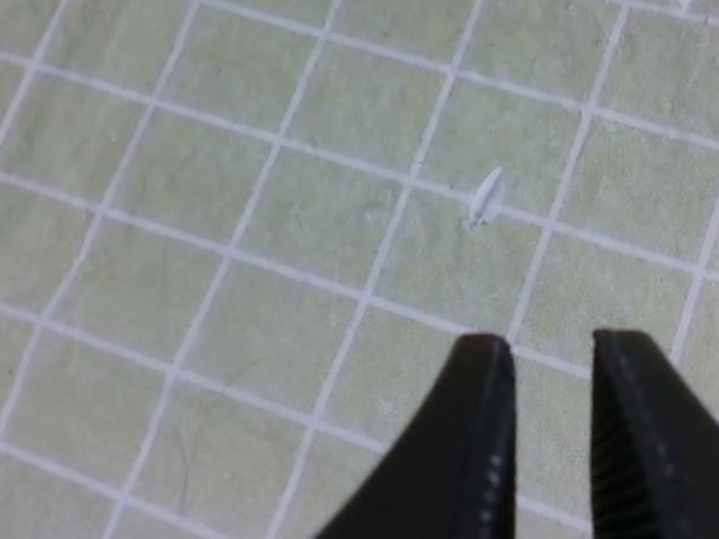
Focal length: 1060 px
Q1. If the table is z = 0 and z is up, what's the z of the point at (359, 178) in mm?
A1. Its height is 0 mm.

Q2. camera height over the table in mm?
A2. It's 320 mm up.

